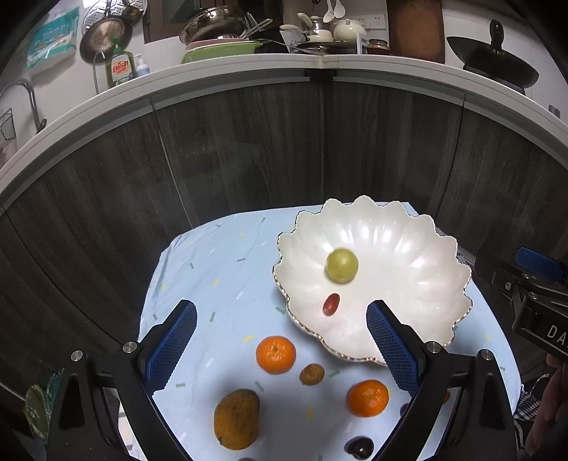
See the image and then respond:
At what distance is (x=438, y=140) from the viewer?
1.086 feet

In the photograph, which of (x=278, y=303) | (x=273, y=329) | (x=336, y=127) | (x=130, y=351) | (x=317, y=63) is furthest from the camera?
(x=336, y=127)

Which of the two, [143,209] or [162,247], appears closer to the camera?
[143,209]

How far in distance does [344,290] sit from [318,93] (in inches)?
20.66

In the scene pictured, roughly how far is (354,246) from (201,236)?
0.957 ft

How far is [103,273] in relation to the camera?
378mm

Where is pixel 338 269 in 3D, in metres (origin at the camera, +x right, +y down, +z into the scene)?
(0.078, 0.040, 0.293)

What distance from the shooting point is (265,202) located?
0.596 meters

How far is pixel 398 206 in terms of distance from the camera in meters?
0.339

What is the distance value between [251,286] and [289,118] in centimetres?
42.5

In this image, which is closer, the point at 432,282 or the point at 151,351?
the point at 151,351

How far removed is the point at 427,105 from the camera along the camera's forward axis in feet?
1.012

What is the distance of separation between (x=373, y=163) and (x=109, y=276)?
28.10 inches

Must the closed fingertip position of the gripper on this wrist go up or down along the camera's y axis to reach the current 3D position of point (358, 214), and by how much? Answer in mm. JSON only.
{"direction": "up", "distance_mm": 81}

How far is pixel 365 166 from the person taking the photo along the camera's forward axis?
0.537m

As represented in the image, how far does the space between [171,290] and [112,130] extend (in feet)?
1.022

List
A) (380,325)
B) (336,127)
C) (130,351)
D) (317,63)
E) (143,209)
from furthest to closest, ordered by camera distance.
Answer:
1. (336,127)
2. (317,63)
3. (143,209)
4. (380,325)
5. (130,351)

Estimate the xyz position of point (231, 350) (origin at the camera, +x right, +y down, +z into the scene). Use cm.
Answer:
(-6.4, 14.1, 24.9)

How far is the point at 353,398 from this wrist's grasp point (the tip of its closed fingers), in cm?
15.6

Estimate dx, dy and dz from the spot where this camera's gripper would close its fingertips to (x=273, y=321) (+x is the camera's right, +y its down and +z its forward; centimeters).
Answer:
(-1.1, 7.4, 15.1)

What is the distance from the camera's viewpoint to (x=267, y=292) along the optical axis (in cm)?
31.7

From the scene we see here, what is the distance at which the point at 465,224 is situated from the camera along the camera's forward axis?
360 millimetres

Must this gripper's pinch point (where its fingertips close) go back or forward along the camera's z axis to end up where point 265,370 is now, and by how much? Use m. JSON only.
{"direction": "forward", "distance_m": 0.099}

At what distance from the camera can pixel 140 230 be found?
403mm

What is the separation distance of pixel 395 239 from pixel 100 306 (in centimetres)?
68.9

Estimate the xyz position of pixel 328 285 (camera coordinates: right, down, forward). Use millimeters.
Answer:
(68, 66, 310)

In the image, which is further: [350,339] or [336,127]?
[336,127]
